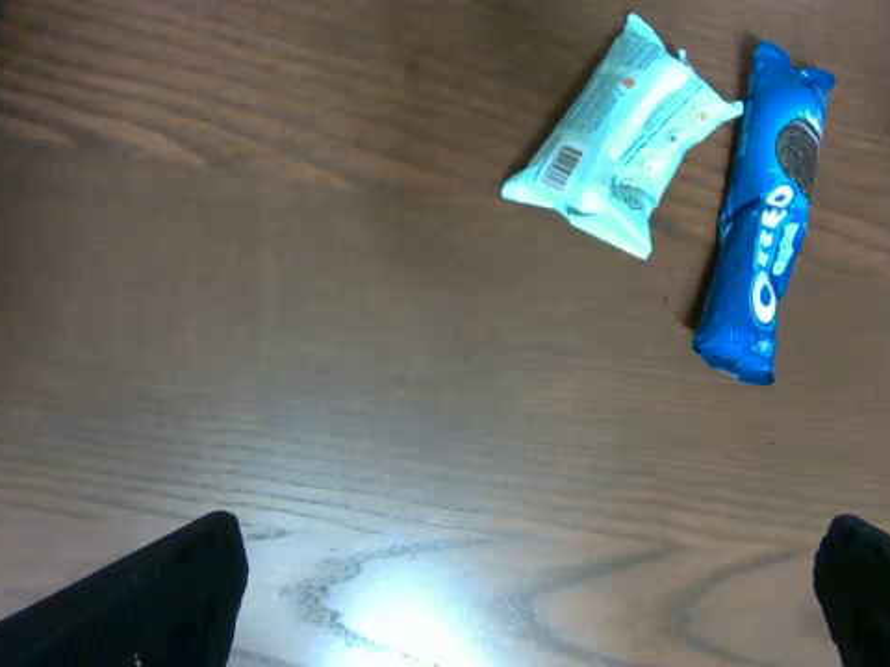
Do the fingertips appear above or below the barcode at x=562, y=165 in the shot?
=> below
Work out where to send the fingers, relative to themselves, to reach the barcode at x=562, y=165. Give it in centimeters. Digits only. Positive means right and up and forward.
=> (+1.8, +1.4, +24.6)
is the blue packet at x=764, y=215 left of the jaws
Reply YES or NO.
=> NO
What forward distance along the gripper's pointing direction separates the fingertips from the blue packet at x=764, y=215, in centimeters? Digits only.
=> 25.9
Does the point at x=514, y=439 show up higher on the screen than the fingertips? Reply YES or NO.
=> YES
